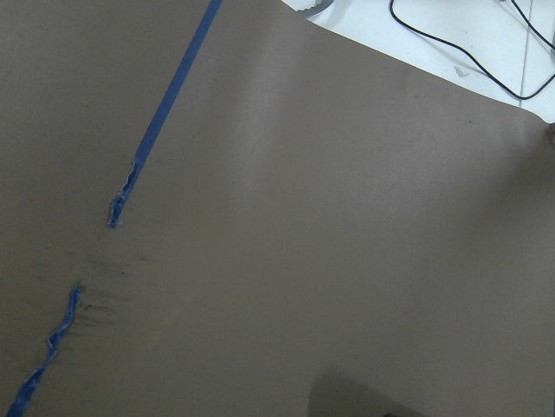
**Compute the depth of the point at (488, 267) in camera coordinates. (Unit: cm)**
36 cm

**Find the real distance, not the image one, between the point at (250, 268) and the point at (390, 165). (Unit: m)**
0.16 m

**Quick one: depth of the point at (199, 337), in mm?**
299 mm

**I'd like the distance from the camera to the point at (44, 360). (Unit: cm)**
28 cm

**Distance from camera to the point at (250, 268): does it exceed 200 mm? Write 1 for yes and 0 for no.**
1

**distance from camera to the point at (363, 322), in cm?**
33 cm

